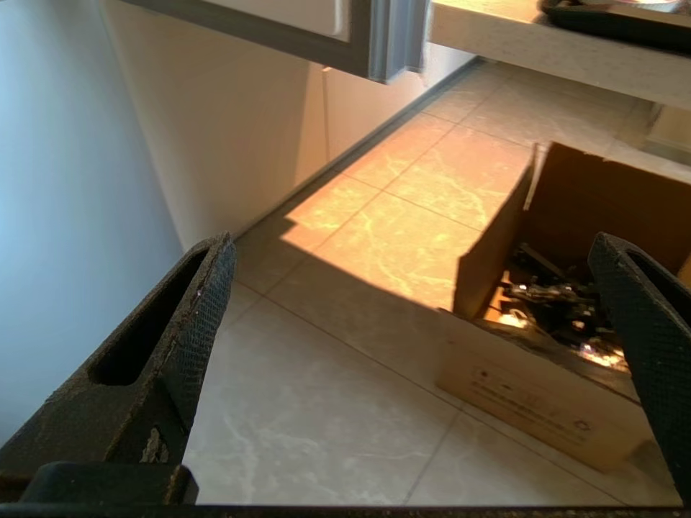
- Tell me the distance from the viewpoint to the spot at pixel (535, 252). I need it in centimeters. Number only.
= 128.5
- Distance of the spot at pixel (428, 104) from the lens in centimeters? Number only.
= 212.2
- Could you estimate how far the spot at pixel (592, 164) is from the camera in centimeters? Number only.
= 107.9
